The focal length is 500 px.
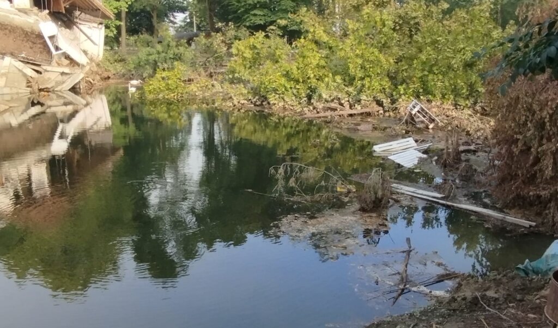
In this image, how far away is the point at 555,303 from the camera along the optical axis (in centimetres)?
374

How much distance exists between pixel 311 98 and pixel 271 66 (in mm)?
2371

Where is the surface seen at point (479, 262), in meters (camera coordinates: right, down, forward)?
(3.07, 1.51, 7.65)

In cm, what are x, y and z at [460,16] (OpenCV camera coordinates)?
(670, -545, 1847)

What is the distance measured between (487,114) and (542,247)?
9.95 metres

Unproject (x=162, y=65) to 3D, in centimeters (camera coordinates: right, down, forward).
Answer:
(-751, -635, 3225)

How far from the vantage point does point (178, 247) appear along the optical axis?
8.01m

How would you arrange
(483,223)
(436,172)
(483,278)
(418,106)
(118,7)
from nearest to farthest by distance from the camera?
(483,278), (483,223), (436,172), (418,106), (118,7)

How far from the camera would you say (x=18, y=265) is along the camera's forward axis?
738 centimetres

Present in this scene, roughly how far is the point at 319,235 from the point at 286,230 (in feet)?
2.04

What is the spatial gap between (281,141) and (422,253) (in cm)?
906

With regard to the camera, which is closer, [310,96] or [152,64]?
[310,96]

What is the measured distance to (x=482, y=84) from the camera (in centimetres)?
1745

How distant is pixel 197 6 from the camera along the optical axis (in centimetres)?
4744

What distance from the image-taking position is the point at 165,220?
906cm

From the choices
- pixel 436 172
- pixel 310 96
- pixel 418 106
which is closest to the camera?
pixel 436 172

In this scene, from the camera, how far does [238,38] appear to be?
33531 mm

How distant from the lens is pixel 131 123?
64.6 feet

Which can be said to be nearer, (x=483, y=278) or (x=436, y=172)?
(x=483, y=278)

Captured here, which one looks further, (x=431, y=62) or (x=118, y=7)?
(x=118, y=7)

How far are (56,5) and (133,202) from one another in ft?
91.9

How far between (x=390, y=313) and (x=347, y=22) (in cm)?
1597

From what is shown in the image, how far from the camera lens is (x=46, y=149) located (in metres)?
14.6
